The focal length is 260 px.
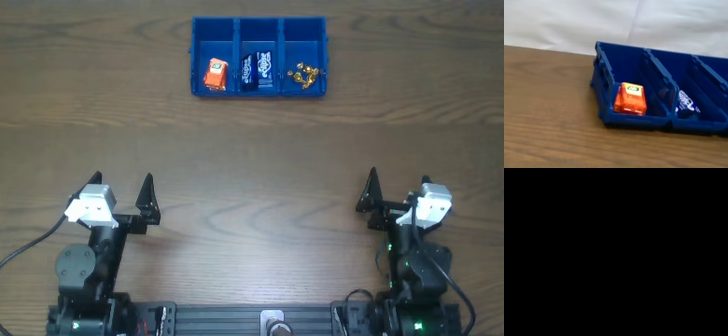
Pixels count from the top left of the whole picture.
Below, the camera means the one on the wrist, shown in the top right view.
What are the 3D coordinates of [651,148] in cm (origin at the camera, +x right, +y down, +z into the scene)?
(5.0, 9.6, 39.0)

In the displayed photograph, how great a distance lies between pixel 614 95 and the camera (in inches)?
14.93

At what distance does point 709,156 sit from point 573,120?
212 mm

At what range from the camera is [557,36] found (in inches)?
22.30

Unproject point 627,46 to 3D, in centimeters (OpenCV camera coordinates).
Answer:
(1.8, -6.7, 48.3)

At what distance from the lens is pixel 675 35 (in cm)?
62.9

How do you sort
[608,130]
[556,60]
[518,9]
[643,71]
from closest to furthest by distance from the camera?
1. [608,130]
2. [643,71]
3. [518,9]
4. [556,60]

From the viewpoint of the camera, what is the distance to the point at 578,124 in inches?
15.43

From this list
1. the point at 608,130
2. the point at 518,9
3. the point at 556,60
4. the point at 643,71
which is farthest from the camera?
the point at 556,60

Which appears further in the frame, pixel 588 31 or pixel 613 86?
pixel 588 31

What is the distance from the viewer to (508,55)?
527 millimetres

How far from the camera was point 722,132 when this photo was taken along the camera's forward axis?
17.92 inches

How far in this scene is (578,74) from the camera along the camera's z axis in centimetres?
53.6

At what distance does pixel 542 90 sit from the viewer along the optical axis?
0.45 meters

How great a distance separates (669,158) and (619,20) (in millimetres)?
323

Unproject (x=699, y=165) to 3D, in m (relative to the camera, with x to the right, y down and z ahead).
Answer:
(0.115, 0.117, 0.387)

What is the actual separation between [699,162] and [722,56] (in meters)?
0.37

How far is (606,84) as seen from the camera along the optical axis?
40.4 cm

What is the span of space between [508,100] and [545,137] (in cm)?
10.3

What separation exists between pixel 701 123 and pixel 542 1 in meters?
0.38

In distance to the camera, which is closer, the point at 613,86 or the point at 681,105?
the point at 613,86

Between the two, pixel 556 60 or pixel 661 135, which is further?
pixel 556 60

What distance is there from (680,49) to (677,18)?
0.260 ft
